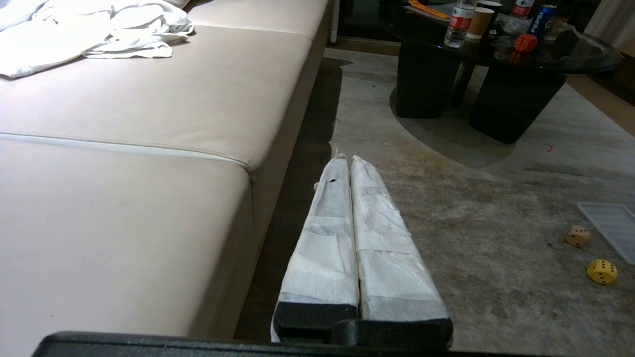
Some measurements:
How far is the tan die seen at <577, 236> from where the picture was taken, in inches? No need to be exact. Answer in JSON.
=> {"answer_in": 40}
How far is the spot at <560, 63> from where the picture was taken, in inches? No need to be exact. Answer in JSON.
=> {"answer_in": 43}
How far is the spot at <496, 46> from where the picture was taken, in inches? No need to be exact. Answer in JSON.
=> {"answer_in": 46}
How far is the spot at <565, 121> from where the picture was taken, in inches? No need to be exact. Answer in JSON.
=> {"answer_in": 68}
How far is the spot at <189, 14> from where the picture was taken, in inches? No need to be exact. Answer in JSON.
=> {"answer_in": 47}
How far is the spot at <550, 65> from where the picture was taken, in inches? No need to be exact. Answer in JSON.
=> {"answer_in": 42}
